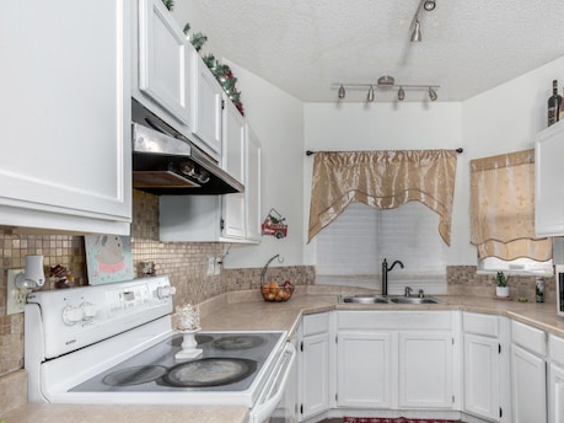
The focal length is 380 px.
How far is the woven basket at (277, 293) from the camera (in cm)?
299.8
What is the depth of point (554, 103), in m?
2.613
